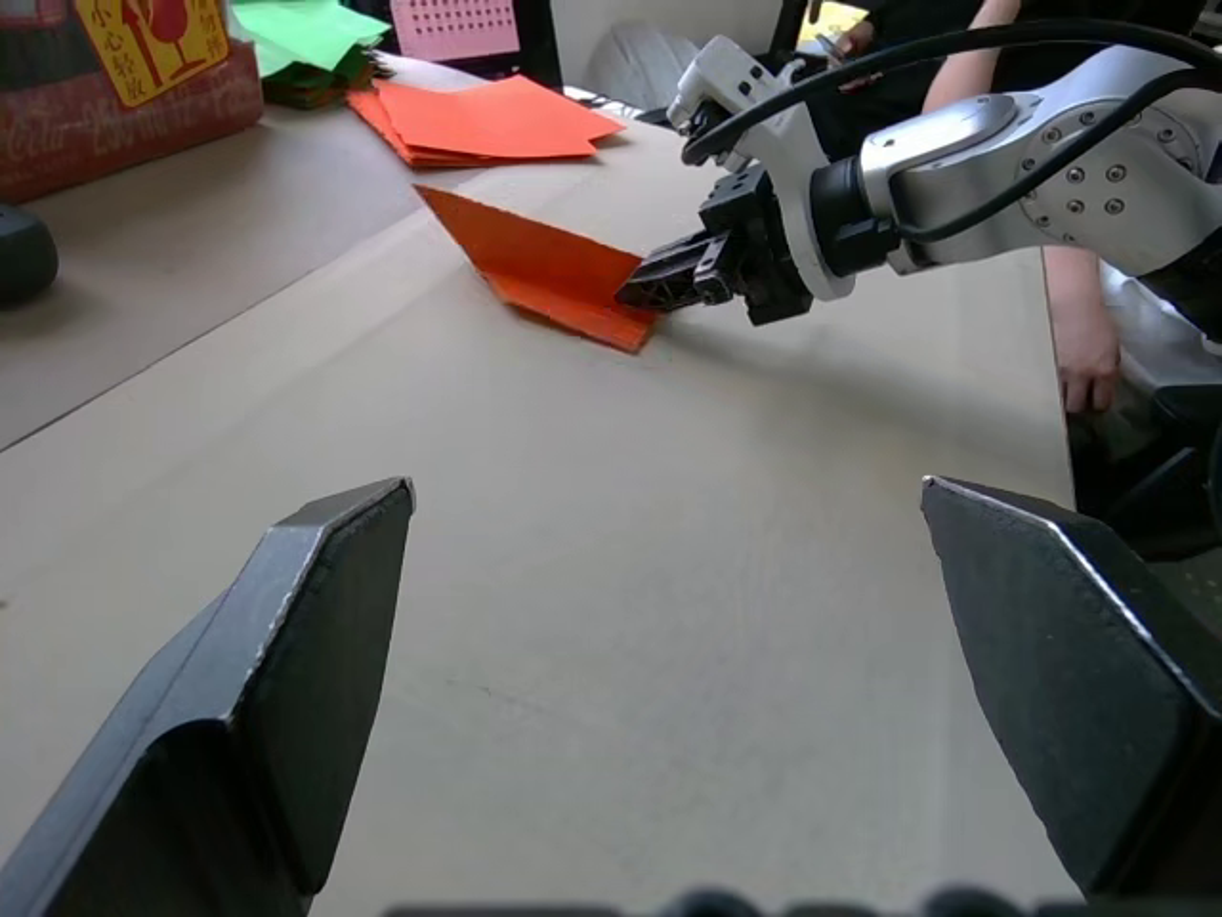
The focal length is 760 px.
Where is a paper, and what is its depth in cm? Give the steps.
Pixel: (545, 266)
Edge pixels: (517, 308), (548, 223)
Apparent span = sqrt((548 - 517)^2 + (308 - 223)^2) = 90 px
Actual span ≈ 4.6 cm
Distance = focal length * actual span / apparent span = 760 * 4.6 / 90 = 38.8 cm
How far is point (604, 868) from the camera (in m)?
0.190
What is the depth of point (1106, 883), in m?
0.066
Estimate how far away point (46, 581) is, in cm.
23.7
